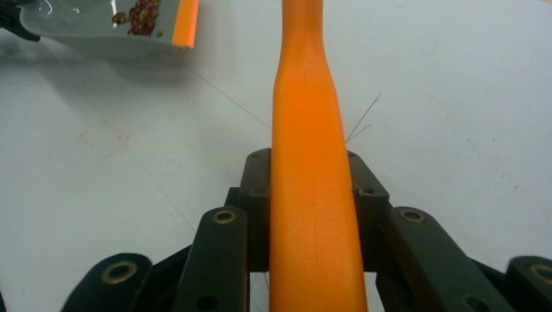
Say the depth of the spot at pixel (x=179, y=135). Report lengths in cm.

Looks like 23.1 centimeters.

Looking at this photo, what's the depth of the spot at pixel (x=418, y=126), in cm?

Estimated at 21.2 centimeters.

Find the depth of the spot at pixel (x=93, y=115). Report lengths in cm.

I'd estimate 25.6 centimeters.

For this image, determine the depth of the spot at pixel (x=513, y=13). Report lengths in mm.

About 278 millimeters.

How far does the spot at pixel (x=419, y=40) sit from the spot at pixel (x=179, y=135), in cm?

I get 23.9 centimeters.

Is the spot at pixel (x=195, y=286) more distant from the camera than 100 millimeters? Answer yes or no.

no

